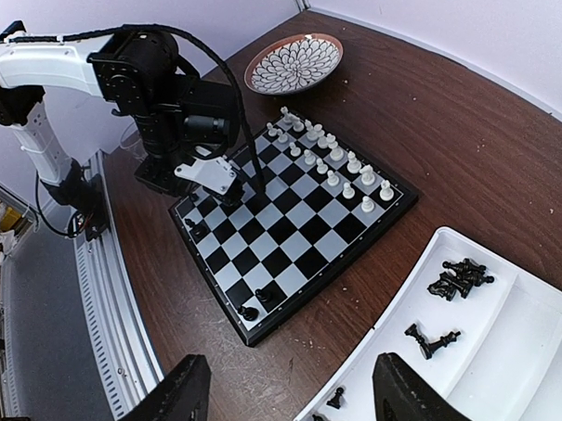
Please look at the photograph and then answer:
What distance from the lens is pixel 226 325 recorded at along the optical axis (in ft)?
1.288

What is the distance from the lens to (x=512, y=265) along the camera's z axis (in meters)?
0.263

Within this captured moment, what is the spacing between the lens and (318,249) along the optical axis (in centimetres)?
38.3

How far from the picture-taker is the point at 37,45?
241 mm

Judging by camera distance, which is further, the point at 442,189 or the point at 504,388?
the point at 442,189

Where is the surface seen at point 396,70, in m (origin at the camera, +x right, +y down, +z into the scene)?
(0.212, -0.259, 0.516)

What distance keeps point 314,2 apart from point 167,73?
0.685 metres

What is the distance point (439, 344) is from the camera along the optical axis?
10.95 inches

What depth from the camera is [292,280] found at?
376mm

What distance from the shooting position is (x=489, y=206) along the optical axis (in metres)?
0.340

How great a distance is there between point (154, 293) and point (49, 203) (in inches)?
21.41

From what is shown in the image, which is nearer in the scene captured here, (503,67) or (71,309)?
(503,67)

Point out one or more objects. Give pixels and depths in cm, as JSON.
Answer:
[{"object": "round patterned plate", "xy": [295, 62], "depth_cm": 61.6}]

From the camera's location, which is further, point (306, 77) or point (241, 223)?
point (306, 77)

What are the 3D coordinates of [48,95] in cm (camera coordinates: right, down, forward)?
(-57.9, -28.1, 60.0)

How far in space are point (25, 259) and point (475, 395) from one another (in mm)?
1011

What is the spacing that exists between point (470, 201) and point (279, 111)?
1.205ft

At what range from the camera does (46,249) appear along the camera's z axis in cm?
64.5
